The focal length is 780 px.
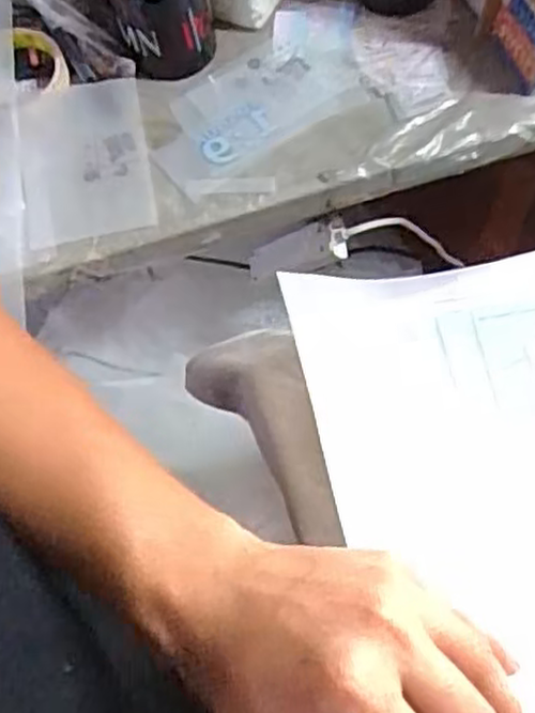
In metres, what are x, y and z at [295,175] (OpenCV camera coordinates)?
(0.025, -0.154, 0.648)

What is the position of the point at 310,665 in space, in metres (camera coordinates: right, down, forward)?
(0.015, 0.100, 0.260)

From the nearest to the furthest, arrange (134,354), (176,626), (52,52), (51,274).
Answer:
(176,626), (51,274), (52,52), (134,354)

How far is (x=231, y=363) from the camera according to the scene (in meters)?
0.489

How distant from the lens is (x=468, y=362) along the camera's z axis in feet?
1.426

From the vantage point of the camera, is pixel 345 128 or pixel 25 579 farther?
pixel 345 128

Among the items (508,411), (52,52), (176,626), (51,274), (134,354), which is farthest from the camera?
(134,354)

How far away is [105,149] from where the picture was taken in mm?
673

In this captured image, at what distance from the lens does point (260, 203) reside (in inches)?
25.69

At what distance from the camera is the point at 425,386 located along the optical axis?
0.429 meters

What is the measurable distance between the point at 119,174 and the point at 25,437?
1.330ft

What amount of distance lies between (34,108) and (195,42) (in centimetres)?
15.4

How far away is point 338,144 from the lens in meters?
0.655

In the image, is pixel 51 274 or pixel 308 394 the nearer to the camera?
pixel 308 394

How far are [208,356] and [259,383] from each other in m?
0.051

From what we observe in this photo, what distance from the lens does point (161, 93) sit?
2.327 feet

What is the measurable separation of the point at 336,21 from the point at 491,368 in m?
0.426

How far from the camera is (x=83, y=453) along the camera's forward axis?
321 mm

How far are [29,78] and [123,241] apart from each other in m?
0.210

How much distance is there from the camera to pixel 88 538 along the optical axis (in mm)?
311

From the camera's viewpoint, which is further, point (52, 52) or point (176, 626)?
point (52, 52)

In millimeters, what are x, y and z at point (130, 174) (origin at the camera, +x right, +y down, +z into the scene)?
(-117, -158, 670)

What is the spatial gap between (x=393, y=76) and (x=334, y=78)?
0.177 feet
